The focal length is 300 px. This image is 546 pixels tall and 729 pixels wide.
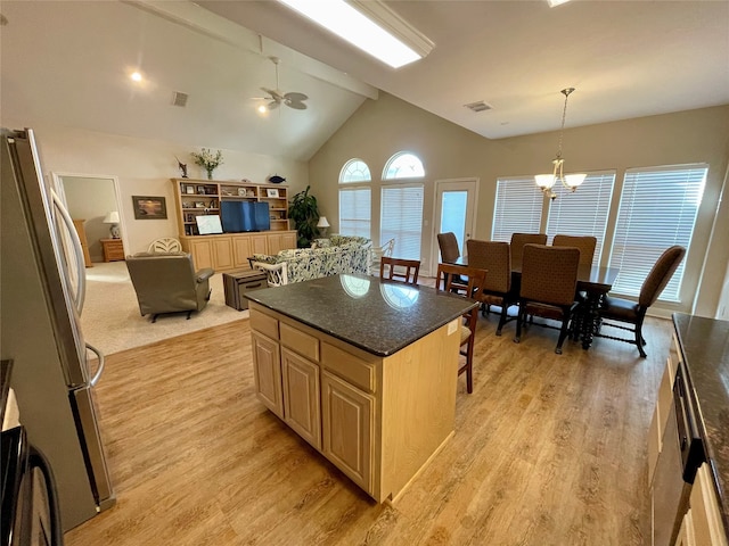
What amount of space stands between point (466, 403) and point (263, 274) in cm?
335

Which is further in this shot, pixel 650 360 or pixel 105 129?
pixel 105 129

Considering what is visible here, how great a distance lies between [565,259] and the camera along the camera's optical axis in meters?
2.89

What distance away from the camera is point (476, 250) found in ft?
11.5

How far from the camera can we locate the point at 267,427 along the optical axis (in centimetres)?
207

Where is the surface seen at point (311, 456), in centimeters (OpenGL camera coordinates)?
(-32, -113, -183)

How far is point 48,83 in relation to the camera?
14.7 ft

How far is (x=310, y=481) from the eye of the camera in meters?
1.66

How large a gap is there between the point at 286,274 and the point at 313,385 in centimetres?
268

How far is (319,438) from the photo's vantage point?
1.70 metres

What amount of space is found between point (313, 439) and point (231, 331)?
2293 millimetres

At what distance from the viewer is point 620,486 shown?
5.37 ft

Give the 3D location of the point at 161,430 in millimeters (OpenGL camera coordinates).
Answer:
(-1385, -1075, -2035)

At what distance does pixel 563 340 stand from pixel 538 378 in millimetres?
745

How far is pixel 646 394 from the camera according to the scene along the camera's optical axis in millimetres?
2445

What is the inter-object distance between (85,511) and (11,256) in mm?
1252

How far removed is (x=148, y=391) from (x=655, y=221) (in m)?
6.28

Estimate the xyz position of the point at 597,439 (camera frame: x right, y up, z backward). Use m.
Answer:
(1.53, -1.10, -1.97)

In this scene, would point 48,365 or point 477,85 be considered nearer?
point 48,365

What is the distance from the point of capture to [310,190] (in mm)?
8805

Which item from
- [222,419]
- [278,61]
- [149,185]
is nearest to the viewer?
[222,419]

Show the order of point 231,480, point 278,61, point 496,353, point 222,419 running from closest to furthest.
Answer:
1. point 231,480
2. point 222,419
3. point 496,353
4. point 278,61

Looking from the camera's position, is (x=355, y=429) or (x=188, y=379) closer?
(x=355, y=429)
